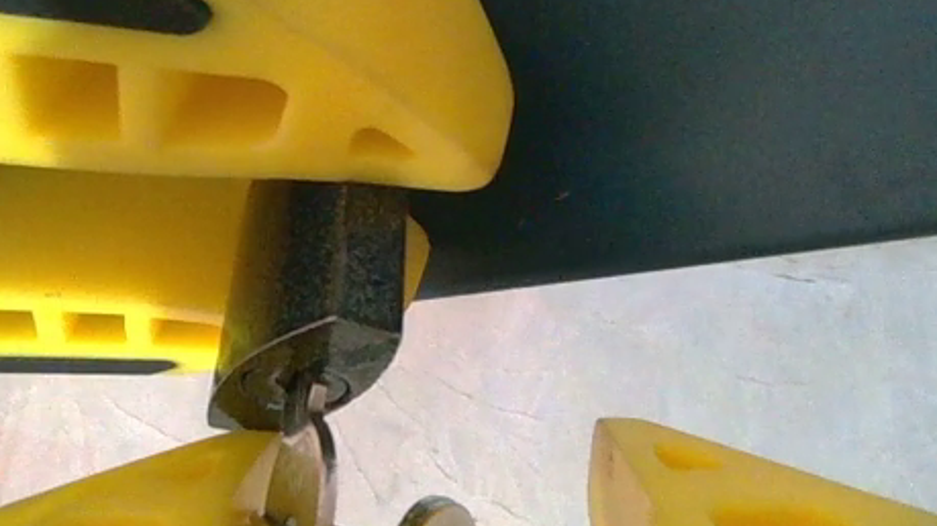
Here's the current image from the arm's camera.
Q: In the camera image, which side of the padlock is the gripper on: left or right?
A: Right.
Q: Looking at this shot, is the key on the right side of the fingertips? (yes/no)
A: No.
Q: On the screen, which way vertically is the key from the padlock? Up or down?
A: Down.
